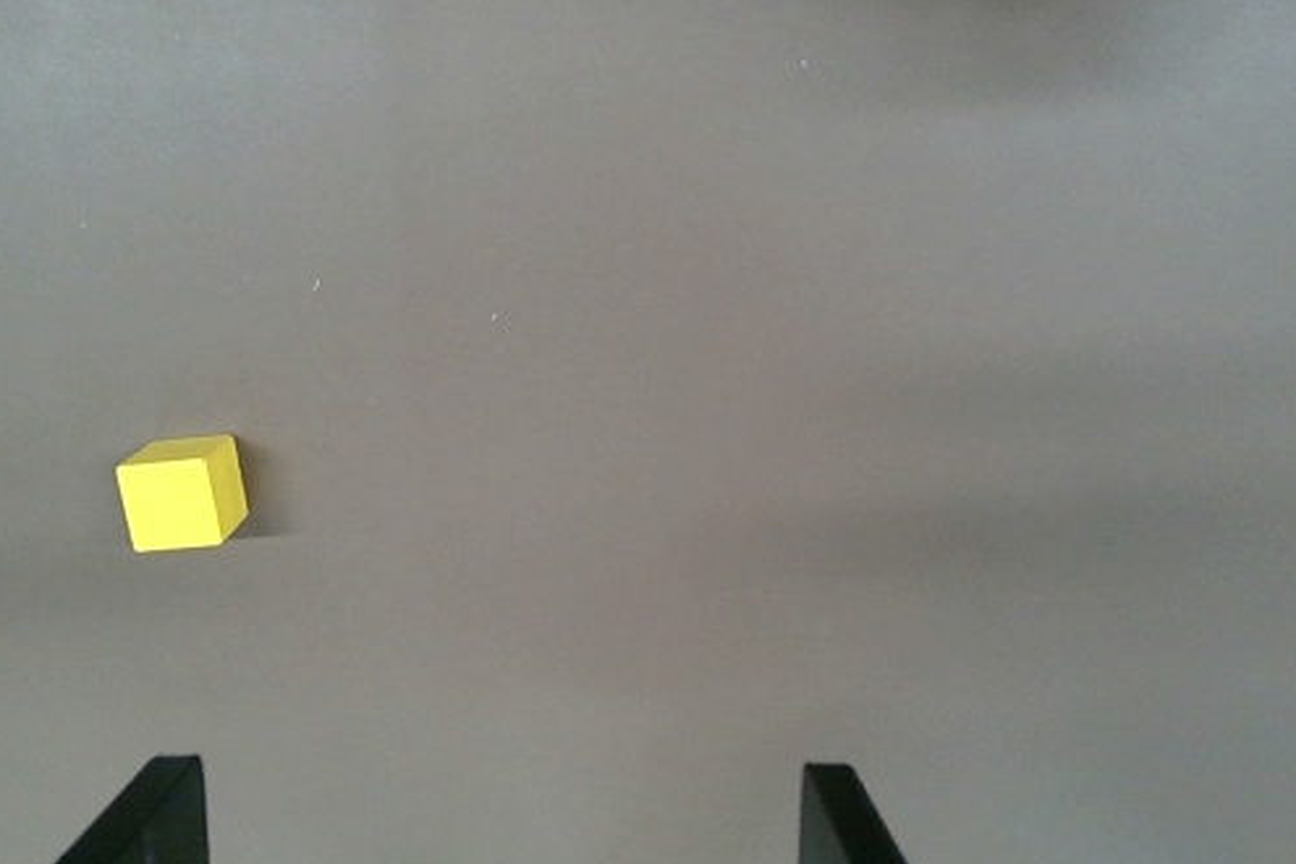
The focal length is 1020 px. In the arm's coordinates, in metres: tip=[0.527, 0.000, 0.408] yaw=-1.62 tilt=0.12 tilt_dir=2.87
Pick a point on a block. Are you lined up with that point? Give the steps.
Block: at (176, 498)
Going straight down, the gripper lands at: (572, 356)
Error right in the picture ≈ -0.212 m
Error up in the picture ≈ -0.067 m
Picture right, in the arm's axes = (cos(yaw), sin(yaw)) = (cos(-1.62), sin(-1.62)) = (-0.049, -0.999)
Picture up, in the arm's axes = (-sin(yaw), cos(yaw)) = (0.999, -0.049)
Move = error right · picture right + error up · picture up = -0.212 · (-0.049, -0.999) + (-0.067) · (0.999, -0.049) = (-0.057, 0.215) m
Goal = tip + move = (0.527, 0.000) + (-0.057, 0.215) = (0.470, 0.215) m
Distance to move = √((-0.057)² + 0.215²) = 0.222 m
Lined up (within 0.02 m)? 0.222 ≥ 0.02, so no
